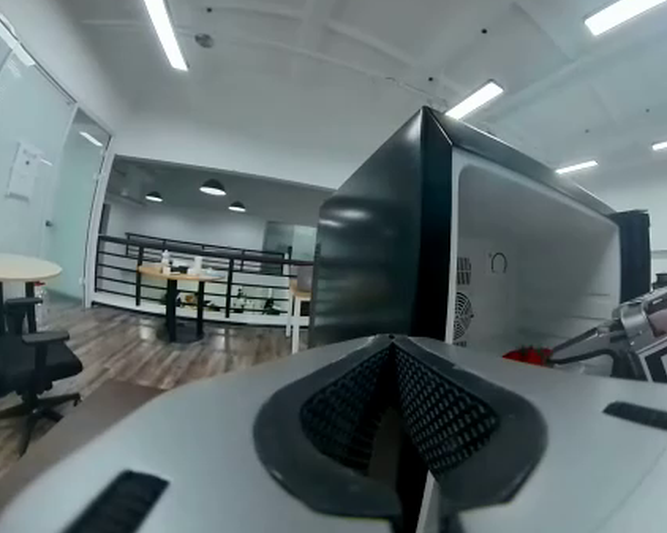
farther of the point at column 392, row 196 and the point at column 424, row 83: point at column 424, row 83
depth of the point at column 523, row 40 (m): 1.28
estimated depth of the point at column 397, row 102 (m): 2.89
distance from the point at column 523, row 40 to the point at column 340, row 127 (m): 2.77
